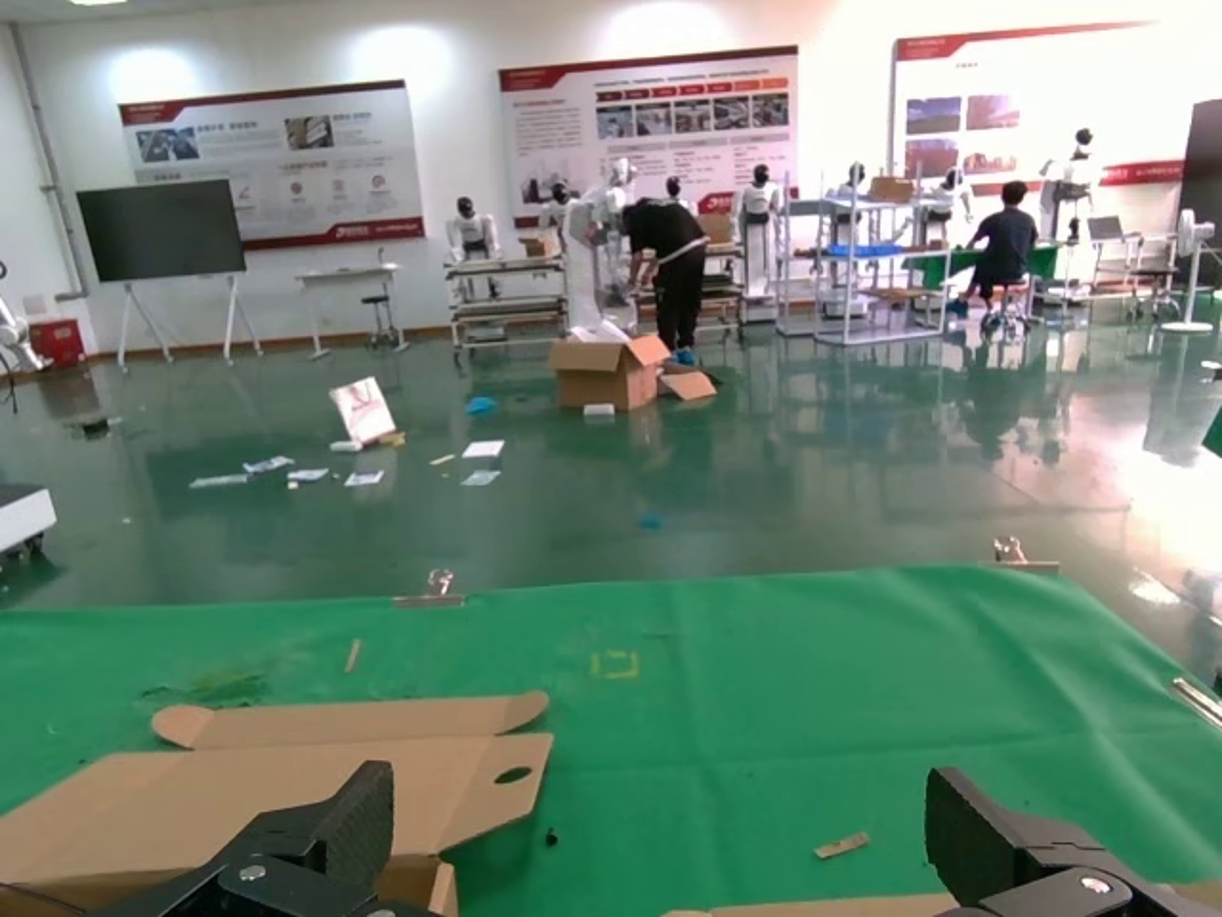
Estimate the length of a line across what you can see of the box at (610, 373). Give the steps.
Actual span ≈ 64.6 cm
Endpoints: (556, 373), (657, 373)
Apparent span = 657 - 556 = 101 px
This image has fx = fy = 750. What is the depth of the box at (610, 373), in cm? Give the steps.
Distance from the camera = focal length · actual span / apparent span = 750 · 64.6 / 101 = 479.7 cm
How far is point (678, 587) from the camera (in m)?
0.763
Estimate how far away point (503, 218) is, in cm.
617.5
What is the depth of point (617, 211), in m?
5.714
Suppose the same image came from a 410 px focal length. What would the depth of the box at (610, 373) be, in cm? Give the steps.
Distance from the camera = focal length · actual span / apparent span = 410 · 64.6 / 101 = 262.2 cm
